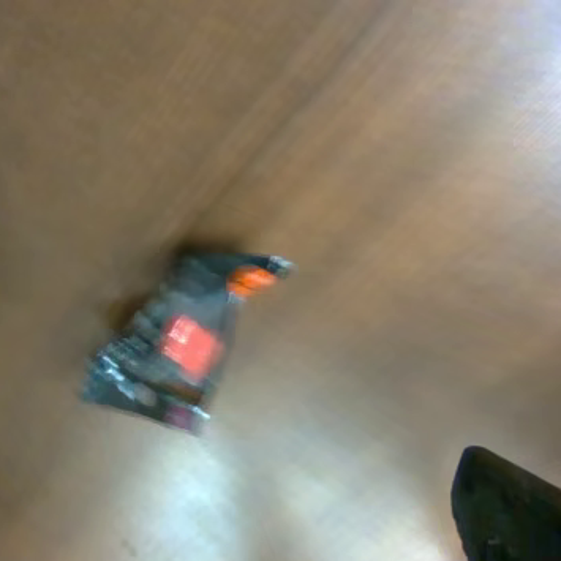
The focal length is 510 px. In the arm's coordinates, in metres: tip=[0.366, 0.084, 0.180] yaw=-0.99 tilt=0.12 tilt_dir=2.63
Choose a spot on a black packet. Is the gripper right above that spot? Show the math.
Black packet: at (155, 368)
Spot straight below the gripper: (248, 178)
Error right in the picture ≈ -0.049 m
Error up in the picture ≈ -0.111 m
Picture right, in the arm's axes = (cos(yaw), sin(yaw)) = (cos(-0.99), sin(-0.99)) = (0.549, -0.836)
Picture up, in the arm's axes = (-sin(yaw), cos(yaw)) = (0.836, 0.549)
Move = error right × picture right + error up × picture up = -0.049 × (0.549, -0.836) + (-0.111) × (0.836, 0.549) = (-0.120, -0.020) m
Goal = tip + move = (0.366, 0.084) + (-0.120, -0.020) = (0.246, 0.064) m
Length of the move = √((-0.120)² + (-0.020)²) = 0.122 m
Lined up (within 0.02 m)? 0.122 ≥ 0.02, so no
